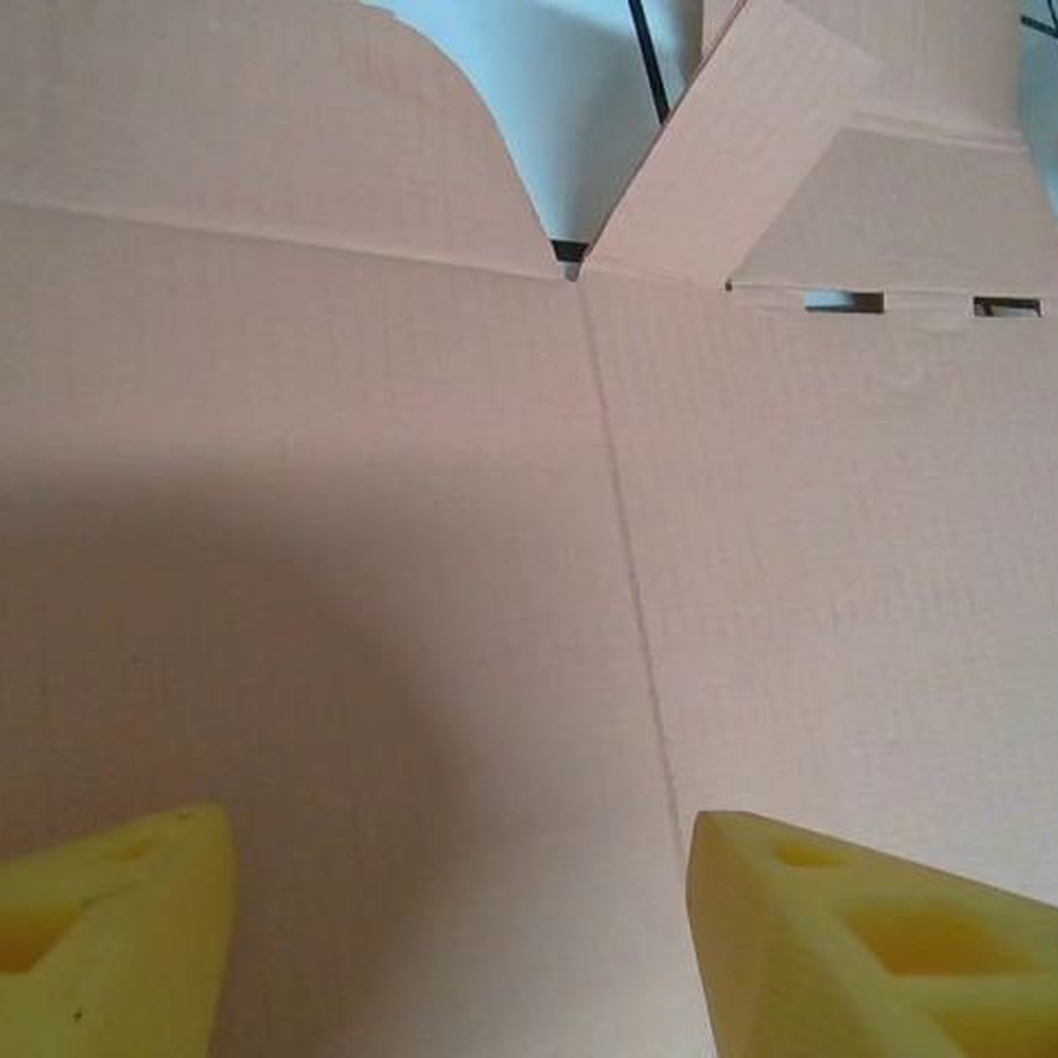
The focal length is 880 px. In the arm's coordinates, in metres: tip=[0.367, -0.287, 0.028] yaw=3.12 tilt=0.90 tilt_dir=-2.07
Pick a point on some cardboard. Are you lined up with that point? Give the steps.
Cardboard: at (210, 457)
Spot straight below the gripper: (382, 845)
Offset right in the picture ~ -0.026 m
Offset up in the picture ~ 0.047 m
Picture right, in the arm's axes = (cos(yaw), sin(yaw)) = (cos(3.12), sin(3.12)) = (-1.000, 0.022)
Picture up, in the arm's axes = (-sin(yaw), cos(yaw)) = (-0.022, -1.000)
Move = offset right * picture right + offset up * picture up = -0.026 * (-1.000, 0.022) + 0.047 * (-0.022, -1.000) = (0.025, -0.048) m
Target = tip + move = (0.367, -0.287) + (0.025, -0.048) = (0.392, -0.335) m
Length of the move = sqrt(0.025**2 + (-0.048)**2) = 0.054 m
Lined up (within 0.02 m)? 0.054 >= 0.02, so no
